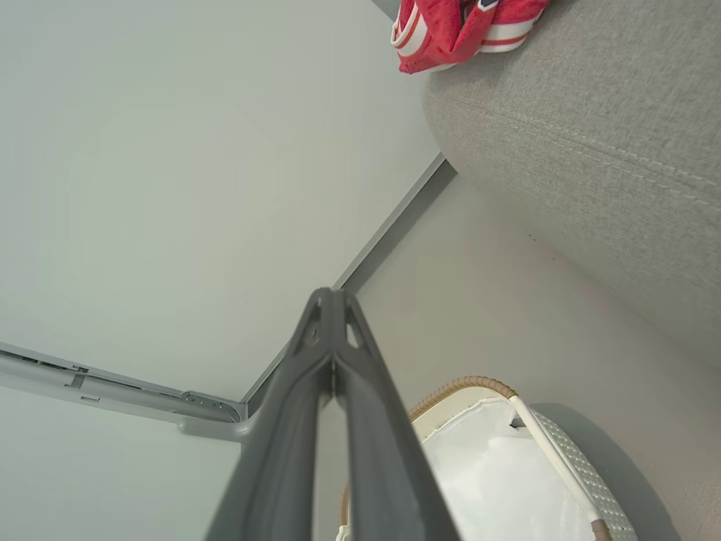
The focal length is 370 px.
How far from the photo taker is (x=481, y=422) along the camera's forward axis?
452mm

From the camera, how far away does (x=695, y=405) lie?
0.39 metres

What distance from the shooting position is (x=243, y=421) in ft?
2.95

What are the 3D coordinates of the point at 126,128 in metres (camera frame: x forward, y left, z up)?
(0.576, 0.393, 0.240)

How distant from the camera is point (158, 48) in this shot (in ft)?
1.74

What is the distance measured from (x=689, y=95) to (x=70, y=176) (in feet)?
2.55

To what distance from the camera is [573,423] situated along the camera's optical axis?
0.46 m

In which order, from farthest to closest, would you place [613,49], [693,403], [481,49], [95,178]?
[95,178], [693,403], [481,49], [613,49]

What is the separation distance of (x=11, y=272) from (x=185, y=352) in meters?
0.40

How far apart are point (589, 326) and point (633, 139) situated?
35.8 cm

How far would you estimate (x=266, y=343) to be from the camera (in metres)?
0.92

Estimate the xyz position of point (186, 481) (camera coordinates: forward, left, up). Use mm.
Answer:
(733, 364, -445)

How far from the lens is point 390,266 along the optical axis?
2.826 feet

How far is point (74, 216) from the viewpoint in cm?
62.5

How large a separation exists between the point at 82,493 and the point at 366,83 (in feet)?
2.89

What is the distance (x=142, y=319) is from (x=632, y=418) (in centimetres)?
86.5

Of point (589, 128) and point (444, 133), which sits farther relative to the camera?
point (444, 133)

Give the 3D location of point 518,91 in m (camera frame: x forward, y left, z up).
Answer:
(0.267, -0.110, 0.125)

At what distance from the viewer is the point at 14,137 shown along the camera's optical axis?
20.84 inches

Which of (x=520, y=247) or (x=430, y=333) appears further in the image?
(x=430, y=333)

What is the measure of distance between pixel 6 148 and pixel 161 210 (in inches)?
10.29

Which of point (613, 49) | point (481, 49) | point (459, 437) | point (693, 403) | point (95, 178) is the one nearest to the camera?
point (613, 49)

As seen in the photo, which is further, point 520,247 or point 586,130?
point 520,247
